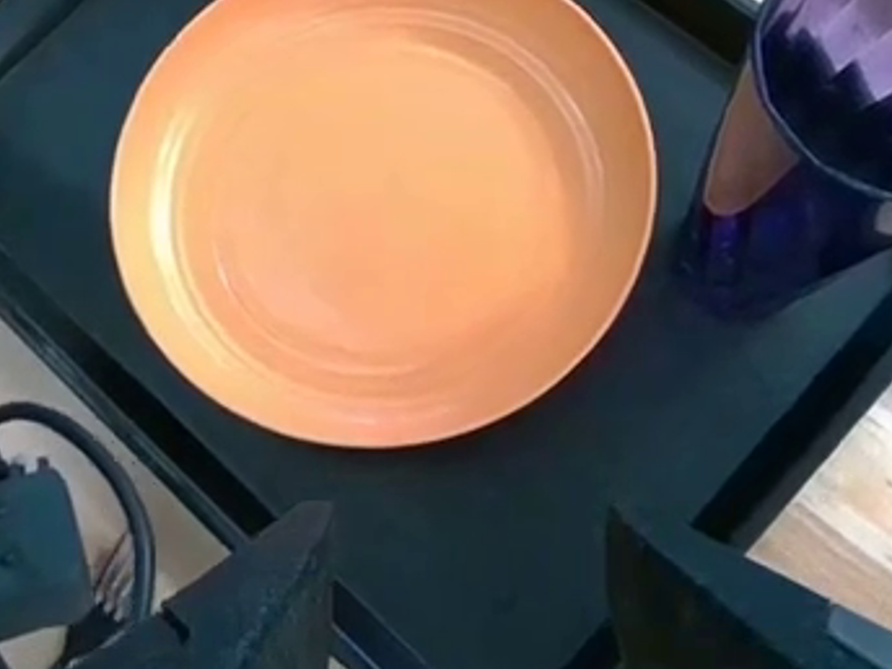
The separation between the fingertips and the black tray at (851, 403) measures 31.5 centimetres.
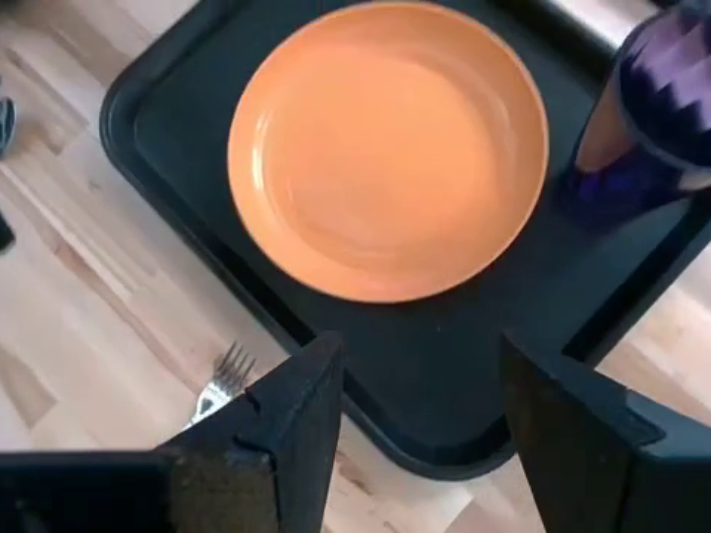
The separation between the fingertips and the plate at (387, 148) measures 31.8 centimetres.
